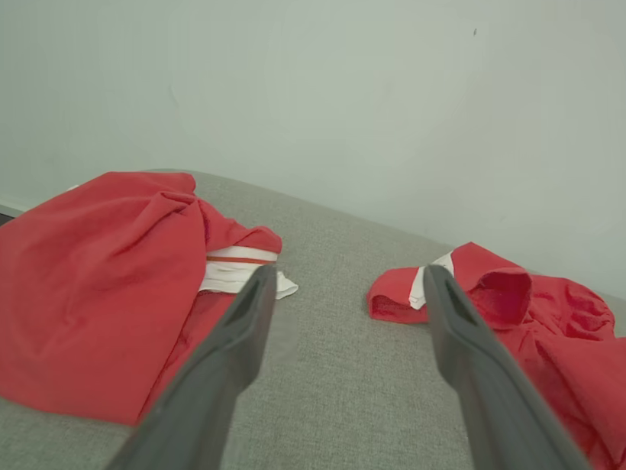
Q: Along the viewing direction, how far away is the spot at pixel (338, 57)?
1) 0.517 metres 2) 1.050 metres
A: 1
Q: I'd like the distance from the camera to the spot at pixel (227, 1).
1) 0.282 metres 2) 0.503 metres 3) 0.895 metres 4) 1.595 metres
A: 2
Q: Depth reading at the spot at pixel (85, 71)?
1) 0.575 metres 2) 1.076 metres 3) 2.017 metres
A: 1
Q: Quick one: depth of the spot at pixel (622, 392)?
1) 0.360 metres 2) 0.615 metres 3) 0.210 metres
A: 3
